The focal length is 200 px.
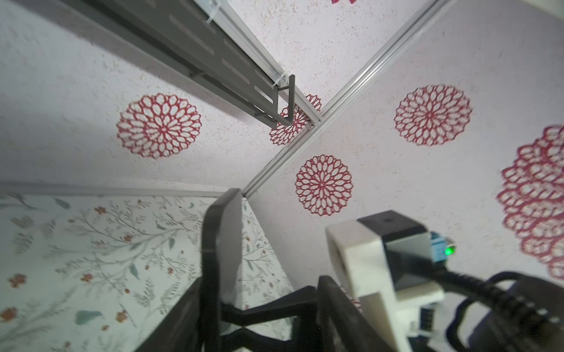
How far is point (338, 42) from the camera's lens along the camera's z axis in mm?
487

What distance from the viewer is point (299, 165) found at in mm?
766

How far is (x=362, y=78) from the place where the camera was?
0.626m

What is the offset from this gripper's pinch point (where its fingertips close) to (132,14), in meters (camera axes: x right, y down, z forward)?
(-0.131, -0.195, 0.094)

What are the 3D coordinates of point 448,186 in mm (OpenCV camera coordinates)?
(477, 29, 518)

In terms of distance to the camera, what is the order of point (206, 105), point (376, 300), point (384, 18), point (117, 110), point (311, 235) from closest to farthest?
point (376, 300) → point (117, 110) → point (206, 105) → point (384, 18) → point (311, 235)

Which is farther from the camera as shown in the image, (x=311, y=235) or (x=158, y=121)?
(x=311, y=235)

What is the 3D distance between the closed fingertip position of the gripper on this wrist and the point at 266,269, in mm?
564

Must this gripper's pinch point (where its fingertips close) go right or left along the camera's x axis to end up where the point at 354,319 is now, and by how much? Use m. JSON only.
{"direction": "right", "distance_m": 0.028}

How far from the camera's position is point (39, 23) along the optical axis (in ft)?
0.755

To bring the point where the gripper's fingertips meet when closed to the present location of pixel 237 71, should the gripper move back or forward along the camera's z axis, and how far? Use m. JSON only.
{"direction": "forward", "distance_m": 0.238}

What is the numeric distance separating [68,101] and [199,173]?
13.12 inches

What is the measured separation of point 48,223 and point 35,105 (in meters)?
0.178

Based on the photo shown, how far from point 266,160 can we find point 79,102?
539 millimetres

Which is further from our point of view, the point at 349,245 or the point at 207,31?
the point at 207,31

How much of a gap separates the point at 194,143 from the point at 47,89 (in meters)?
0.263

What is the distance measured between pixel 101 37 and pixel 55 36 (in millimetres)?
47

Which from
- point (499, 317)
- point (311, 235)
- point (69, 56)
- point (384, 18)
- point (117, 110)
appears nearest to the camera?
point (499, 317)

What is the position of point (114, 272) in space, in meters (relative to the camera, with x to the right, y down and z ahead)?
(-0.268, 0.161, 0.344)

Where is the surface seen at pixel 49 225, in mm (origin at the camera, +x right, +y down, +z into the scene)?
(-360, 80, 324)

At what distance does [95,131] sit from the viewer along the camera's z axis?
0.359 metres

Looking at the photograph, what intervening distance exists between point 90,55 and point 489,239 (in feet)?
2.826

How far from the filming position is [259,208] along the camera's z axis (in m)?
0.855

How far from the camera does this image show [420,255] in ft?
0.306

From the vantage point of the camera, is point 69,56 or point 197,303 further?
point 69,56

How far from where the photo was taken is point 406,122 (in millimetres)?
578

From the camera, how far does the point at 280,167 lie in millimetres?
776
